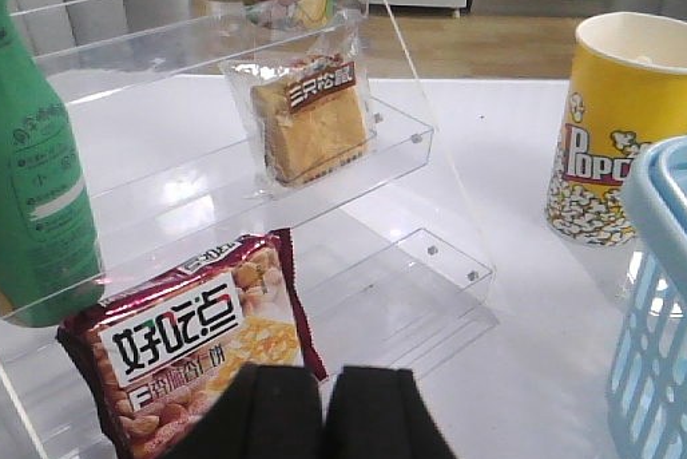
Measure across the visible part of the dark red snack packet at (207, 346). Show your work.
Real size ≈ 13.4 cm
Edges: (96, 399), (298, 303)
Apparent size = sqrt((298 - 96)^2 + (399 - 303)^2) = 224 px
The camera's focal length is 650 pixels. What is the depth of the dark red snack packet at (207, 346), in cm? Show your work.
Depth = focal length * real size / apparent size = 650 * 13.4 / 224 = 38.9 cm
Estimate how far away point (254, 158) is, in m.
0.480
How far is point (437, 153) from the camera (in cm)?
74.0
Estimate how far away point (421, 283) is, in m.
0.564
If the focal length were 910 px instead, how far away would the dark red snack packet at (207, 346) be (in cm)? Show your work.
Depth = focal length * real size / apparent size = 910 * 13.4 / 224 = 54.4 cm
